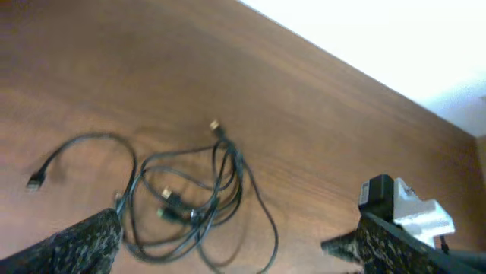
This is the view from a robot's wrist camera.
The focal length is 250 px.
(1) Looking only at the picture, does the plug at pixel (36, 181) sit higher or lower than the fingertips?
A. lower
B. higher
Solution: B.
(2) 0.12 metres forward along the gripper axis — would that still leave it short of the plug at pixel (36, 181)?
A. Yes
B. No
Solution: A.
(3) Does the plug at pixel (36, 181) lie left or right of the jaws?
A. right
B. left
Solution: B.
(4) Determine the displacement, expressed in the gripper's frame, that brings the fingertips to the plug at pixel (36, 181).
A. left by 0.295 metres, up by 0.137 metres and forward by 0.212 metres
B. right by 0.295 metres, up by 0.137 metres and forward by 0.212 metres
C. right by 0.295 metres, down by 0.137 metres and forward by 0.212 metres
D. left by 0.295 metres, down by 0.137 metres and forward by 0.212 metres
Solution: D.
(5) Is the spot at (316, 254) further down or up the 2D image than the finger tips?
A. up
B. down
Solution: B.
